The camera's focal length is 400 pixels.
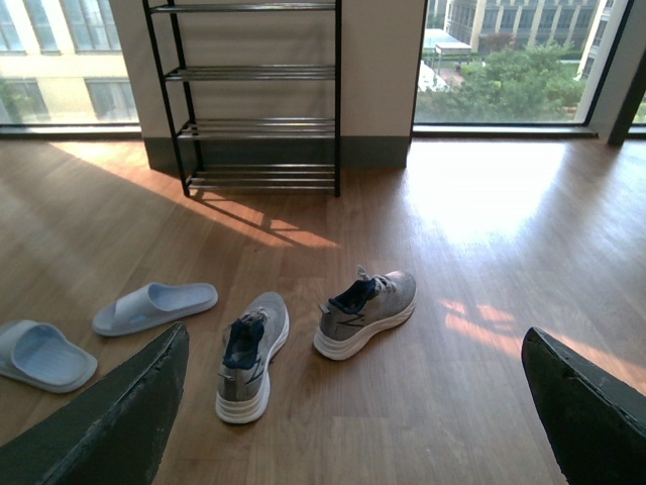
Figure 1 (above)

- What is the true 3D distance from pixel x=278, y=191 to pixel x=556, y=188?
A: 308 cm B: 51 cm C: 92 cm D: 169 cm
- C
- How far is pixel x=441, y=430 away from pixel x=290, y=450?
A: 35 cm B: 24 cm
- B
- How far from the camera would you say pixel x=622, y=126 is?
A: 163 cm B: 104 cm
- A
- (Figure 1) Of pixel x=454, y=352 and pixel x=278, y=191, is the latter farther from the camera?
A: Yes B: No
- A
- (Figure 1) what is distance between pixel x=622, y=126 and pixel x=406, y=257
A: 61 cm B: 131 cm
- B
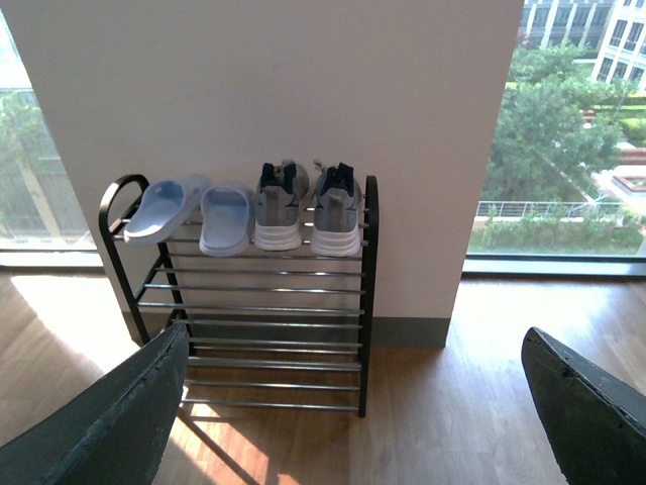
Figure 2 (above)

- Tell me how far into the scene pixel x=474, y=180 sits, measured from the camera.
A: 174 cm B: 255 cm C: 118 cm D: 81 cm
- D
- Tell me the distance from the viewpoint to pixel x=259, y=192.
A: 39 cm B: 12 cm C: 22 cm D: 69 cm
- D
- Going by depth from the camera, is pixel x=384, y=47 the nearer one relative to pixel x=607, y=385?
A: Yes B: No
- B
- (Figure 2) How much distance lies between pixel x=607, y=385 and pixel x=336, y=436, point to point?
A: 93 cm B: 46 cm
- A
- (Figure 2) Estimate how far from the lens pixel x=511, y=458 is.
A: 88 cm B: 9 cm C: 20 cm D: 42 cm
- A
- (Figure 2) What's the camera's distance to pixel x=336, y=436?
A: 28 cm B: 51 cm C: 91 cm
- C
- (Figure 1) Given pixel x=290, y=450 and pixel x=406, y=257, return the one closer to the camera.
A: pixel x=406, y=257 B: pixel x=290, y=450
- B
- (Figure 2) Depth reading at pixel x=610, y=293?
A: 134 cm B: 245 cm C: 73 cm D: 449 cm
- A
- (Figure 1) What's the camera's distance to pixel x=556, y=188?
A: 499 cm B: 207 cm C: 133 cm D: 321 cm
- C
